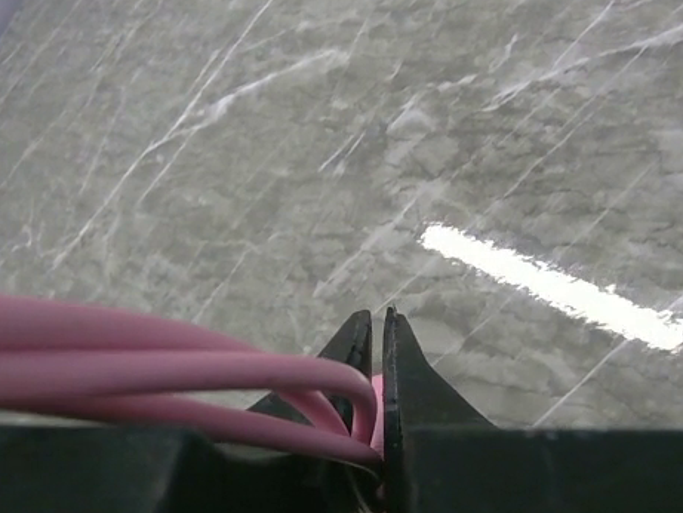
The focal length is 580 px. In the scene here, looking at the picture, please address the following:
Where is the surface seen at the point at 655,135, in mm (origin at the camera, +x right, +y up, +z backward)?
(111, 43, -197)

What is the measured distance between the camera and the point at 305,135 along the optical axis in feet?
0.997

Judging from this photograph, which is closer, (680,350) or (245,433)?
(245,433)

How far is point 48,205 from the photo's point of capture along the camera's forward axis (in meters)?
0.444

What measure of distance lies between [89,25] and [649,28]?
17.61 inches

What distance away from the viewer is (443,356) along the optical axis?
22.0 centimetres

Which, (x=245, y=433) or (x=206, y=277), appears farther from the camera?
(x=206, y=277)

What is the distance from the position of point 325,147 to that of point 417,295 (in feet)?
0.323

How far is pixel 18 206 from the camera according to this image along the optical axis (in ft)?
1.547

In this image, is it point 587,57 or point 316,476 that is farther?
point 587,57

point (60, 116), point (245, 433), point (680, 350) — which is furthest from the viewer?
point (60, 116)

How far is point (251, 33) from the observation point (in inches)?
14.19

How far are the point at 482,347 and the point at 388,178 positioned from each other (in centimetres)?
9.1

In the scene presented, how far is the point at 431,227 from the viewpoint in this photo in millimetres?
241

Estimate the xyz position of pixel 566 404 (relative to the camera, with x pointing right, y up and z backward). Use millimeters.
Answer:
(75, -49, -188)

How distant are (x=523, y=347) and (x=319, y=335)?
3.67 inches

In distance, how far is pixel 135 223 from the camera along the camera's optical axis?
37.0 cm

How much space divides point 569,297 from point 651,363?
3.5cm

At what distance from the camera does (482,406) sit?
20.5 cm

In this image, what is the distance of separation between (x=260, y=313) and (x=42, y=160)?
0.288 metres

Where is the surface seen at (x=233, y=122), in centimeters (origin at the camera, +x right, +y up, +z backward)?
(-6.2, 7.7, -34.3)

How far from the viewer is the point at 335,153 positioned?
0.943 ft

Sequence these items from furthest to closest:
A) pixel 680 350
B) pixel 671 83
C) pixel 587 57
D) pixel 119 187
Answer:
1. pixel 119 187
2. pixel 587 57
3. pixel 671 83
4. pixel 680 350
